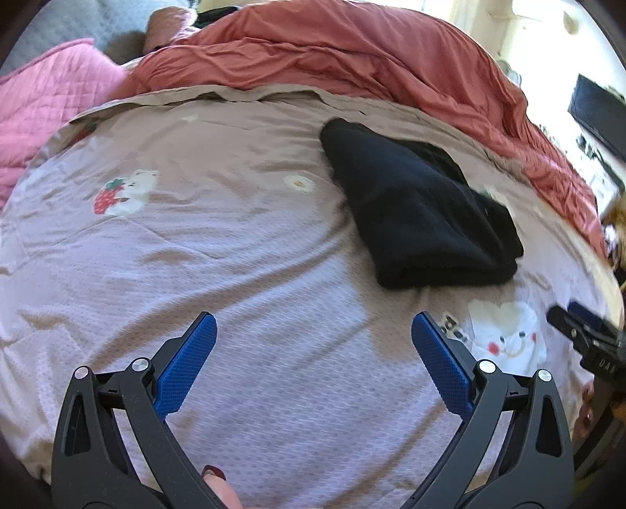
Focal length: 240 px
Checking: how far is pixel <269, 140> from pixel <135, 370>, in cm? Just the number.
Answer: 33.7
Work out how far pixel <135, 370> is from the camera's viewpoint. Report lengths in cm. Just the number.
Answer: 5.6
Could you tell me how far apart pixel <402, 343> and pixel <293, 95> really are, in cm? Just the number.
Answer: 52.3
Does pixel <232, 228> lie farther from the camera than pixel <269, 140>?
Answer: No.
